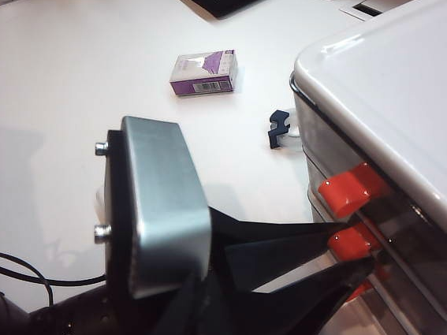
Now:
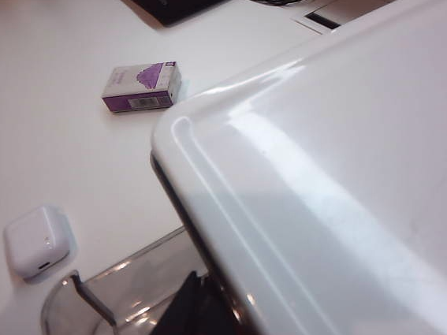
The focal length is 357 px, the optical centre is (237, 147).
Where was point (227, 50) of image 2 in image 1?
[278, 39]
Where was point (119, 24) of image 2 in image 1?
[174, 18]
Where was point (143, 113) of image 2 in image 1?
[205, 96]
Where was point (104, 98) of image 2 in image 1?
[172, 82]
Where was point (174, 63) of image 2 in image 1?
[233, 51]
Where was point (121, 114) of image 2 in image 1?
[185, 97]
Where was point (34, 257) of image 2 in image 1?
hidden
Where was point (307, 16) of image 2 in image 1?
[354, 7]
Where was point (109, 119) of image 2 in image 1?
[175, 101]
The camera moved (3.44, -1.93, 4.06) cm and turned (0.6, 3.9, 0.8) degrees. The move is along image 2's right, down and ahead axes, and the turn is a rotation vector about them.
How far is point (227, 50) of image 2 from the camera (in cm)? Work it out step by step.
Match in image 1: (278, 39)
Lens distortion: small
Corrected for the turn = (278, 39) rotated by (-0.6, -3.9, -0.8) degrees = (252, 43)
Disparity in x = 252 - 227 = 25 px
Pixels from centre = 252 - 237 = 15 px
Depth = (focal length · move right - pixels from centre · move ahead) / disparity = (357 · 3.44 - 15 · 4.06) / 25 = (1228.08 - 60.9) / 25 = 1167.18 / 25 = 46.7 cm
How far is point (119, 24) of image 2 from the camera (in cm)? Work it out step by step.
Match in image 1: (174, 18)
Lens distortion: small
Corrected for the turn = (174, 18) rotated by (-0.6, -3.9, -0.8) degrees = (147, 21)
Disparity in x = 147 - 119 = 28 px
Pixels from centre = 147 - 237 = -90 px
Depth = (focal length · move right - pixels from centre · move ahead) / disparity = (357 · 3.44 - (-90) · 4.06) / 28 = (1228.08 - (-365.4)) / 28 = 1593.48 / 28 = 56.9 cm
